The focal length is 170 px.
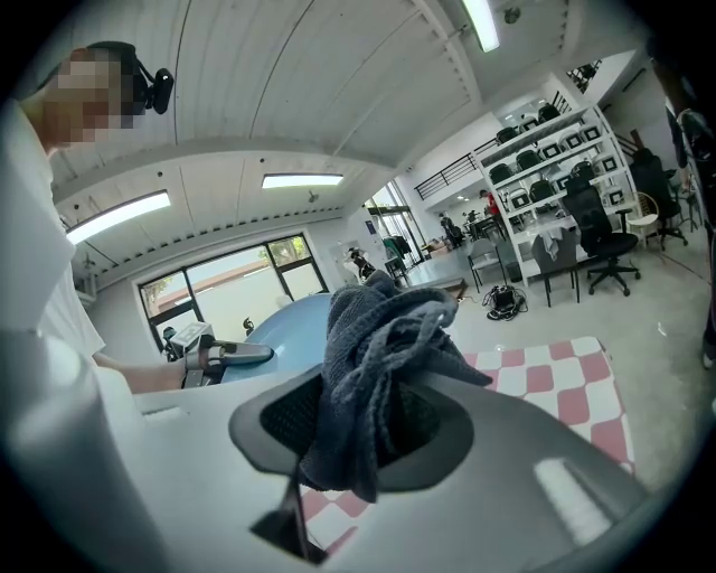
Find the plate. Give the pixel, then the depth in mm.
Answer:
[286,325], 289 mm

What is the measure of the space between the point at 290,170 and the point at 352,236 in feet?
8.518

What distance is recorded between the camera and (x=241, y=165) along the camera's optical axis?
5.462 ft

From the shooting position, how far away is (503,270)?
2.216 metres

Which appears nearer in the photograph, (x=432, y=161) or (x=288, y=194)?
(x=288, y=194)

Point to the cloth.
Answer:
(374, 369)

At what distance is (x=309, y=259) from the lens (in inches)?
159.23

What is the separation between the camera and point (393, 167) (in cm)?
293.2

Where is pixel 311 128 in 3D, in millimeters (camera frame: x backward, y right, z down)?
(-1584, -499, -1829)

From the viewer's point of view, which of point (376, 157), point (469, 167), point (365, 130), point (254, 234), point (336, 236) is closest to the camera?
point (365, 130)

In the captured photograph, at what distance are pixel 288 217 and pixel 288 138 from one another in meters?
2.137

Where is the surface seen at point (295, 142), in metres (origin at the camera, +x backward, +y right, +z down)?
(-1.681, -0.706, -1.702)

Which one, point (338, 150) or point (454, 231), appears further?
point (454, 231)

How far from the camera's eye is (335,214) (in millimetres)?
4385

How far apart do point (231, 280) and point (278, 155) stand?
8.375 ft

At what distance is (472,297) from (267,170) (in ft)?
11.943

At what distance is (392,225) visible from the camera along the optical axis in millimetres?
6310

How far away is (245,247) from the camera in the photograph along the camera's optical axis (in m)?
3.261

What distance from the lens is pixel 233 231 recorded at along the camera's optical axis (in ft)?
9.327
